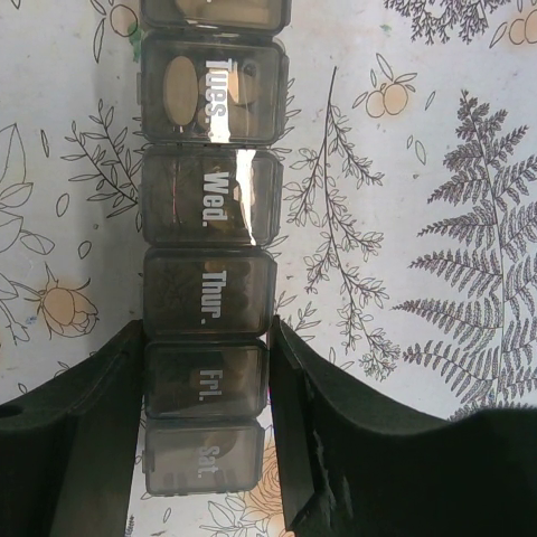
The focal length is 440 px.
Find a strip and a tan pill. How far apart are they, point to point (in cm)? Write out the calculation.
Strip: pixel (209, 214), depth ≈ 12.4 cm
Tan pill: pixel (180, 91), depth ≈ 11.5 cm
Gap across the image ≈ 3.2 cm
Depth gap = 12.4 − 11.5 = 0.9 cm
Straight-line distance = √(gap across the image² + depth gap²) = √(3.2² + 0.9²) = 3.3 cm
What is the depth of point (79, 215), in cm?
13.9
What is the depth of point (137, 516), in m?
0.173
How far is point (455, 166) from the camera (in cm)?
16.4
